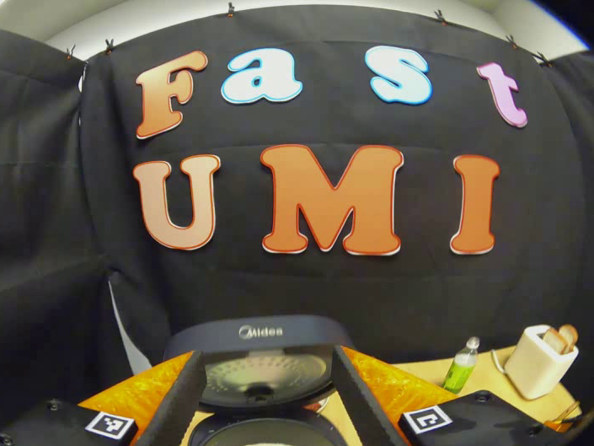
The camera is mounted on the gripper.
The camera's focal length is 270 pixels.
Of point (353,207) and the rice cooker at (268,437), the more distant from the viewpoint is point (353,207).
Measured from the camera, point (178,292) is 811 mm away.
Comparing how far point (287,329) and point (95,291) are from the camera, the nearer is point (287,329).
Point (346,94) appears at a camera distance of 651 mm.
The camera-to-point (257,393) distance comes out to 295 mm.
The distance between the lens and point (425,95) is 616 mm.
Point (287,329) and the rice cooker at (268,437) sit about 296 mm from each other.
